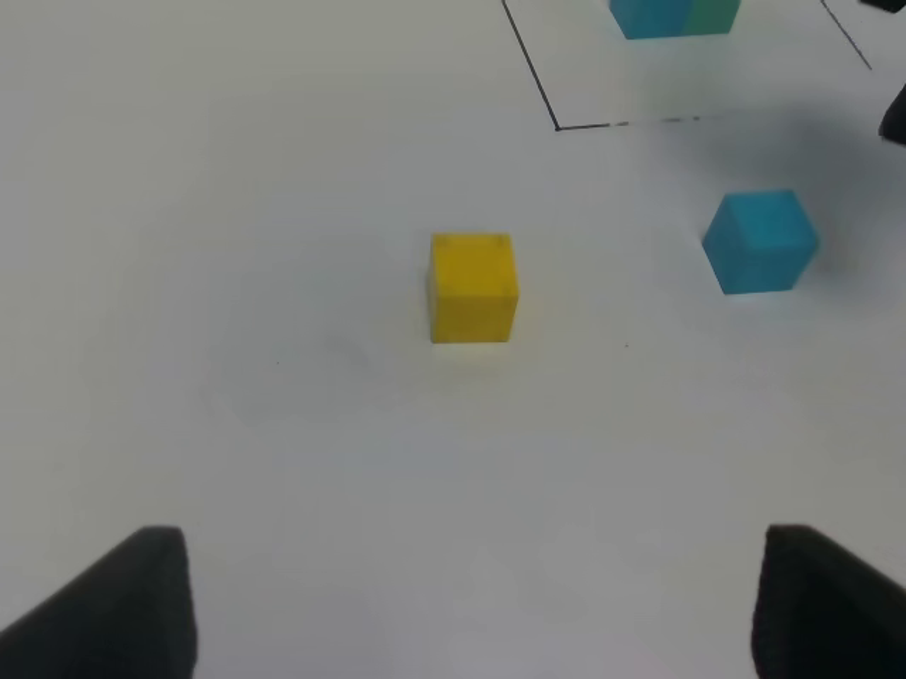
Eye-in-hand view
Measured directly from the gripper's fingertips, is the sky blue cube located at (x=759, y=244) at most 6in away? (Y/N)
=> N.
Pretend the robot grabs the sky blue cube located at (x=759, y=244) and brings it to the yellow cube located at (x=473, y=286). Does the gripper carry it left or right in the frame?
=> Left.
